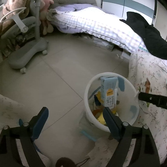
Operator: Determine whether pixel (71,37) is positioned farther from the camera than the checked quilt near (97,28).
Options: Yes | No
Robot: Yes
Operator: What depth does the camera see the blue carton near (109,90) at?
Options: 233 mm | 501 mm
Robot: 233 mm
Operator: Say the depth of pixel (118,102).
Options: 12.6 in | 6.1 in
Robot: 12.6 in
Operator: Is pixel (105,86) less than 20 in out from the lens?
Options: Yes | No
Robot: Yes
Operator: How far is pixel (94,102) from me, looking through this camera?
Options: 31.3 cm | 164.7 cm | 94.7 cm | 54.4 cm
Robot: 31.3 cm
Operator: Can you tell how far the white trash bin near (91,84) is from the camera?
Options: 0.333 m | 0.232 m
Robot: 0.232 m
